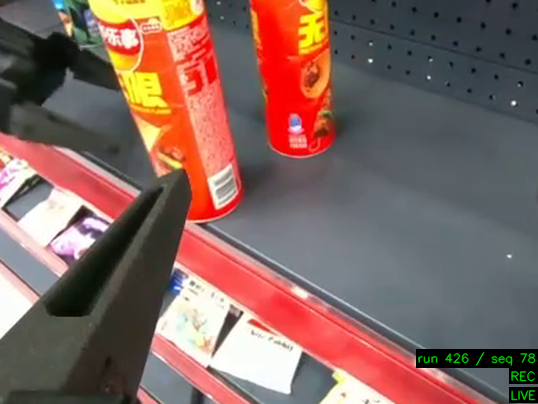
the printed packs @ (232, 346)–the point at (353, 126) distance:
17.3 in
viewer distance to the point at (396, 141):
17.1 in
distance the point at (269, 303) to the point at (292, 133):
6.1 in
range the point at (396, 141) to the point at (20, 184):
35.6 in
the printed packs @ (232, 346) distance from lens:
29.1 in
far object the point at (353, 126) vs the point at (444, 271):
the point at (353, 126)
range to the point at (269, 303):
13.4 in
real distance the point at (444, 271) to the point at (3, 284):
61.3 in
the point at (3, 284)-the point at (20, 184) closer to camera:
the point at (20, 184)
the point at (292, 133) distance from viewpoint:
16.2 in
